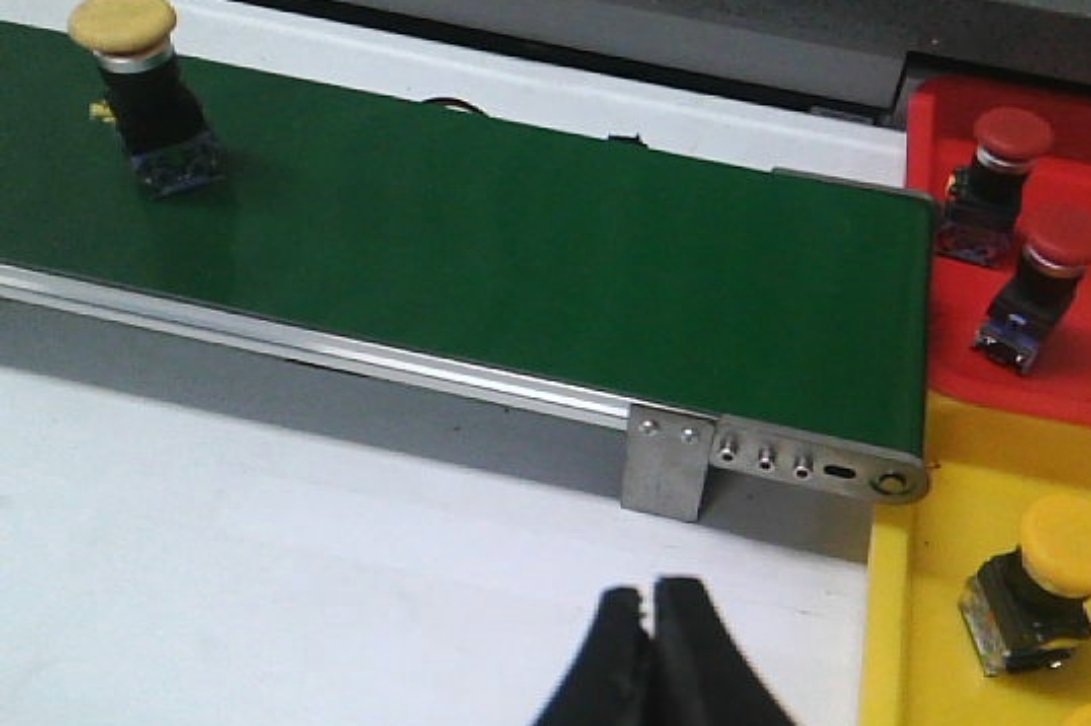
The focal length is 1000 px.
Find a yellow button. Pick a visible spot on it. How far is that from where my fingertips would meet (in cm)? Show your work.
Where the fingertips would meet: pixel (668, 662), depth ≈ 11.7 cm
Yellow button: pixel (1075, 542), depth ≈ 33.4 cm
Ahead = object depth − fingertip depth = 33.4 − 11.7 = 21.7 cm
Right of the fingertips ≈ 14.1 cm
Down from the fingertips ≈ 1.9 cm
Distance = √(ahead² + right² + down²) = √(21.7² + 14.1² + 1.9²) = 25.9 cm
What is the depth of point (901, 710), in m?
0.355
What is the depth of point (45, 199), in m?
0.418
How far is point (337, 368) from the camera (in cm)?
39.1
